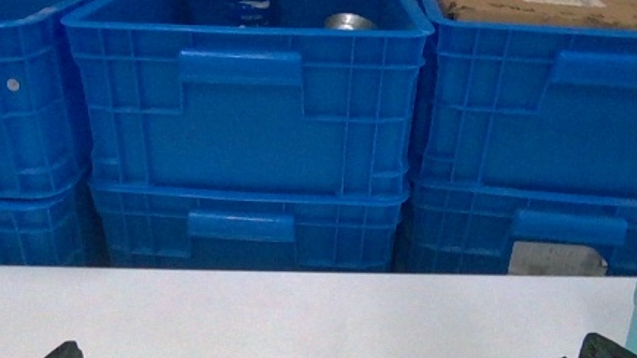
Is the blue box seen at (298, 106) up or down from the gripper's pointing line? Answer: Move down.
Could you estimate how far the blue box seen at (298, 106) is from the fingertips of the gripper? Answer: It's 17.6in.
